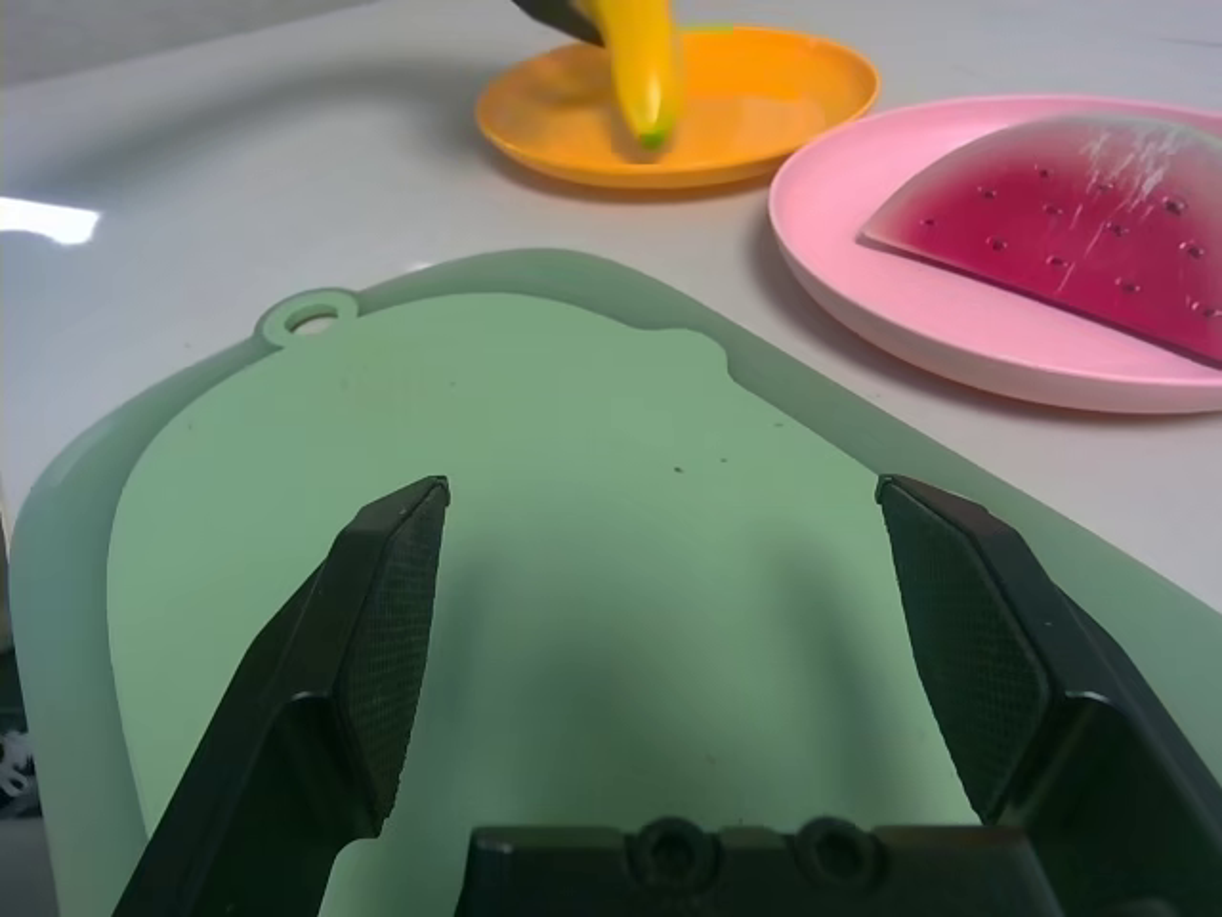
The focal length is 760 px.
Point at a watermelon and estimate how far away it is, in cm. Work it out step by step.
Position in the image: (1072, 201)
Edges: (1040, 301), (1107, 116)
Span in pixels = sqrt((1107 - 1040)^2 + (301 - 116)^2) = 197 px
True span ≈ 6.6 cm
Distance from the camera = focal length * true span / span in pixels = 760 * 6.6 / 197 = 25.5 cm
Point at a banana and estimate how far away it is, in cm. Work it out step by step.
Position in the image: (638, 65)
Edges: (611, 80), (679, 56)
Span in pixels = sqrt((679 - 611)^2 + (80 - 56)^2) = 72 px
True span ≈ 3.2 cm
Distance from the camera = focal length * true span / span in pixels = 760 * 3.2 / 72 = 33.8 cm
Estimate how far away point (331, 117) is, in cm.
42.9
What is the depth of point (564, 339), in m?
0.262
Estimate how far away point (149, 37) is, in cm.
56.4
